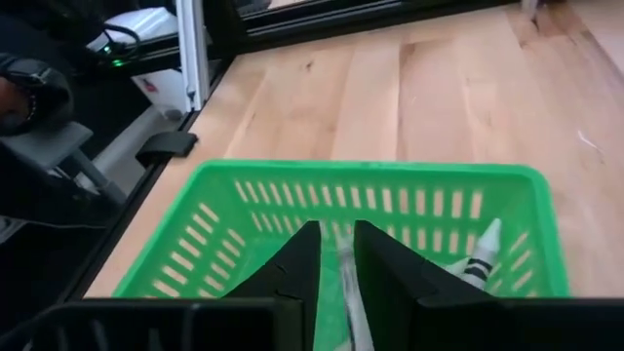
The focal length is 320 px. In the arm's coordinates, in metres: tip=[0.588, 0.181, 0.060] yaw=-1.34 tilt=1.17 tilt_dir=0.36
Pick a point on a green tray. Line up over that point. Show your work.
Green tray: at (292, 180)
Going straight down, the gripper lands at: (369, 304)
Offset right in the image: about -0.024 m
Offset up in the image: about 0.043 m
Image right, in the arm's axes = (cos(yaw), sin(yaw)) = (cos(-1.34), sin(-1.34)) = (0.229, -0.973)
Image up, in the arm's axes = (-sin(yaw), cos(yaw)) = (0.973, 0.229)
Move = offset right * image right + offset up * image up = -0.024 * (0.229, -0.973) + 0.043 * (0.973, 0.229) = (0.036, 0.033) m
New position = tip + move = (0.588, 0.181) + (0.036, 0.033) = (0.624, 0.214) m
Length of the move = sqrt(0.036^2 + 0.033^2) = 0.049 m
Already lined up (within 0.02 m)? 0.049 >= 0.02, so no
